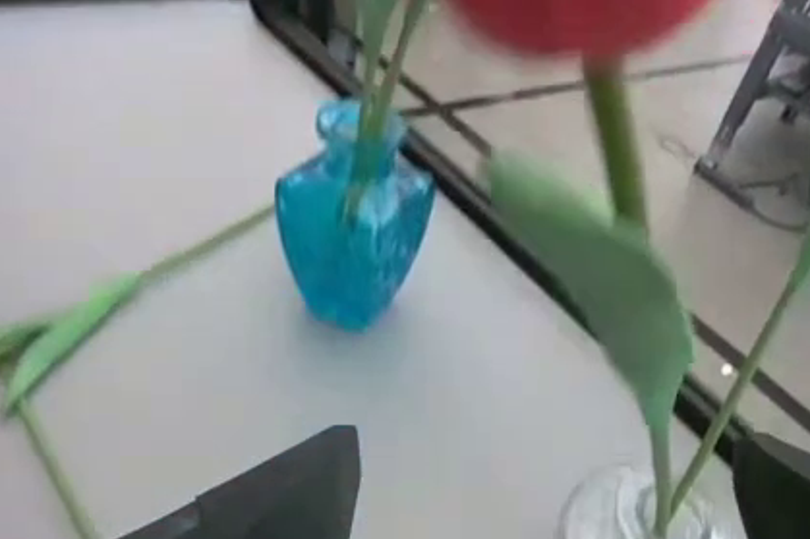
Which way is the blue vase, left or right of the gripper jaws?
=> left
How far should I advance the hand so its fingertips are level with the blue vase? Measure in cm. No need to be exact.
=> 23
